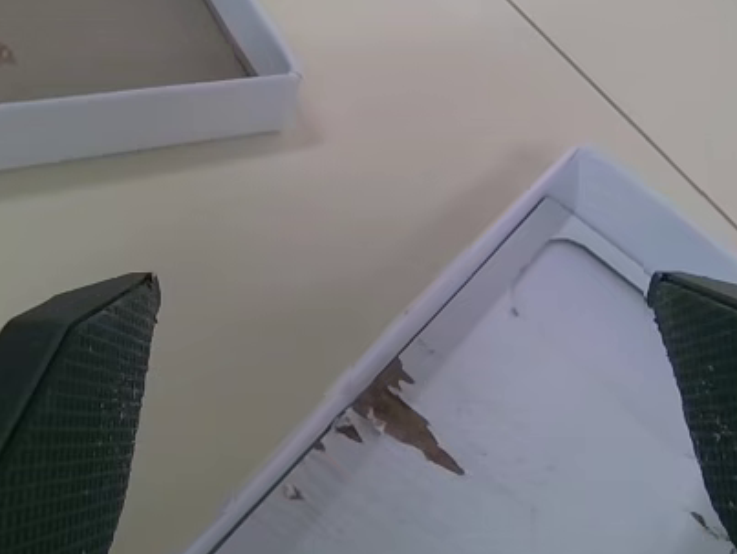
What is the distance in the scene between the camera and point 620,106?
295mm

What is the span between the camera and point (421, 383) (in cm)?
18.4

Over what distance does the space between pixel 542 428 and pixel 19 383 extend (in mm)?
149

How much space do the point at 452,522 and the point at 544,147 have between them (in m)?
0.145

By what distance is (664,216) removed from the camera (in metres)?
0.229

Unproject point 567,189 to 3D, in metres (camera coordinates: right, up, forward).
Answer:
(0.065, 0.029, 0.239)

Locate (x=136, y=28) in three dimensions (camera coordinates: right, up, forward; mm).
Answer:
(-74, 80, 225)

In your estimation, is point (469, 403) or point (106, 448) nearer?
point (106, 448)

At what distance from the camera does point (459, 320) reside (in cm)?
20.0

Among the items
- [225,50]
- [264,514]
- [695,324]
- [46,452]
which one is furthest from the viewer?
[225,50]

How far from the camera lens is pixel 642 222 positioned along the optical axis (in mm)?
233

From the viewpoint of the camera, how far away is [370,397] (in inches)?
6.91

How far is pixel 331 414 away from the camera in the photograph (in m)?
0.165

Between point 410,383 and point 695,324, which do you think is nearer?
point 695,324

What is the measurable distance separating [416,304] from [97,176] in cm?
9.1

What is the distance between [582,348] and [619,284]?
32 millimetres

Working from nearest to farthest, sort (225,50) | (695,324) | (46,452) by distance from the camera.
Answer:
(46,452), (695,324), (225,50)

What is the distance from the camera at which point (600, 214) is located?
0.785ft

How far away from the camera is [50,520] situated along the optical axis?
0.066 metres

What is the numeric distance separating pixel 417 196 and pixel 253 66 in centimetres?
6.7

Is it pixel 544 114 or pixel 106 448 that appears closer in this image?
pixel 106 448

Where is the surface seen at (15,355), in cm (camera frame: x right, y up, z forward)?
(-3.4, -0.8, 6.9)

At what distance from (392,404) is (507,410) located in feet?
0.107
